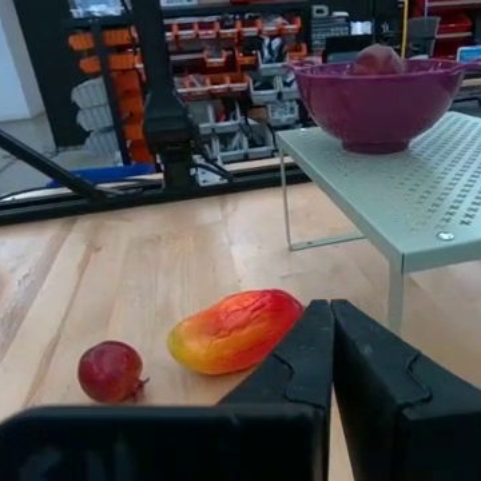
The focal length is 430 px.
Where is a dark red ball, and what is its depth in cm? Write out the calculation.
Position in the image: (112, 370)
Endpoints: (80, 381), (142, 363)
Size in the image = √((142 - 80)² + (381 - 363)²) = 65 px
True size ≈ 4.8 cm
Depth = focal length · true size / size in the image = 430 · 4.8 / 65 = 31.8 cm
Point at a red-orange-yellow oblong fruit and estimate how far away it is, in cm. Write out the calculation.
Position in the image: (237, 332)
Endpoints: (180, 363), (298, 300)
Size in the image = √((298 - 180)² + (363 - 300)²) = 134 px
True size ≈ 11.5 cm
Depth = focal length · true size / size in the image = 430 · 11.5 / 134 = 36.9 cm
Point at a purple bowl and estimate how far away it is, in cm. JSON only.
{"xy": [376, 99], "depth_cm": 34.0}
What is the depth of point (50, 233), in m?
0.686
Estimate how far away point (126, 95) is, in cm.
264.0
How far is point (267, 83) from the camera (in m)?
2.316
